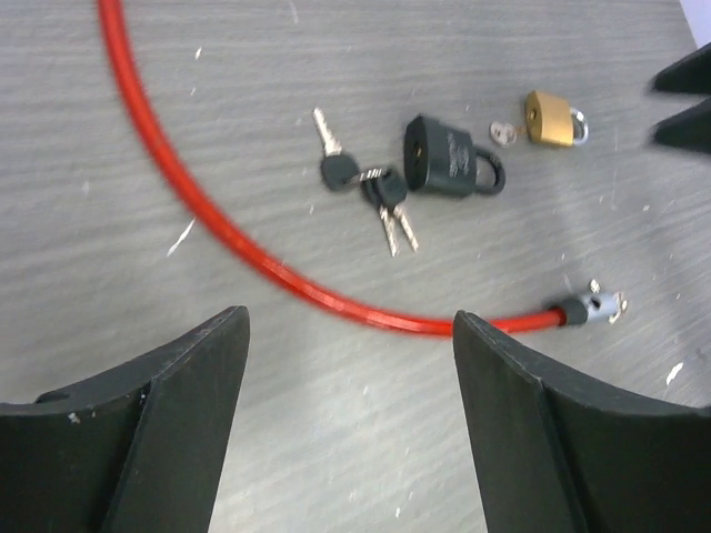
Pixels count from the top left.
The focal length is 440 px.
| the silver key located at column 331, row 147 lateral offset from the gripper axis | Left 1.5 centimeters. |
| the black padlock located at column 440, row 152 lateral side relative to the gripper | Right. |
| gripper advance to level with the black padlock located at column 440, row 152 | 17.8 centimeters. |
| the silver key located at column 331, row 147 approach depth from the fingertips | 17.6 centimeters. |
